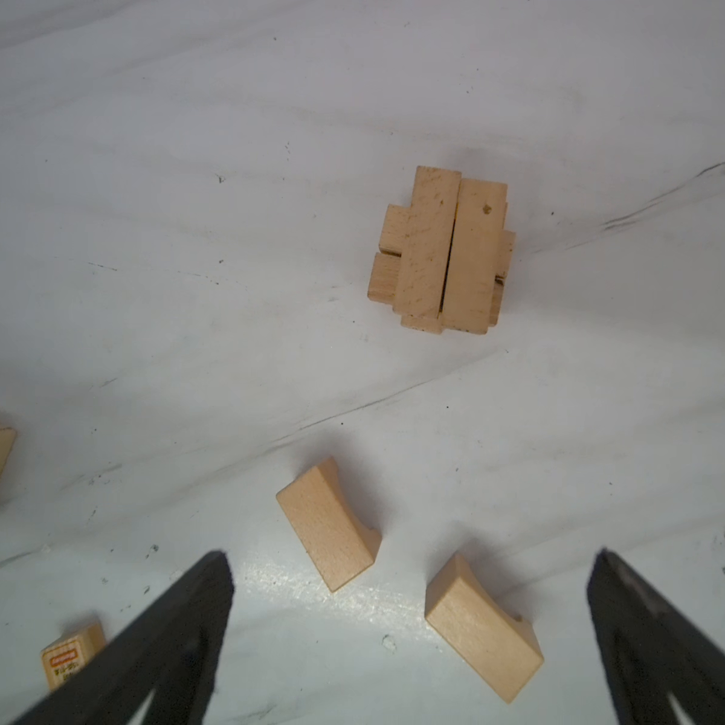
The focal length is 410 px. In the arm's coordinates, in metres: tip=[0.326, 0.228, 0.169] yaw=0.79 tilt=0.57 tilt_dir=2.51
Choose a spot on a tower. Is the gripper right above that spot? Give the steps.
Tower: at (444, 251)
Going straight down, the gripper lands at: (427, 456)
Offset right in the picture ≈ 0.012 m
Offset up in the picture ≈ 0.106 m
Picture right, in the arm's axes = (cos(yaw), sin(yaw)) = (cos(0.79), sin(0.79)) = (0.704, 0.710)
Picture up, in the arm's axes = (-sin(yaw), cos(yaw)) = (-0.710, 0.704)
Move = offset right × picture right + offset up × picture up = 0.012 × (0.704, 0.710) + 0.106 × (-0.710, 0.704) = (-0.067, 0.083) m
Target = tip + move = (0.326, 0.228) + (-0.067, 0.083) = (0.259, 0.311) m
Length of the move = √((-0.067)² + 0.083²) = 0.107 m
Lined up (within 0.02 m)? 0.107 ≥ 0.02, so no
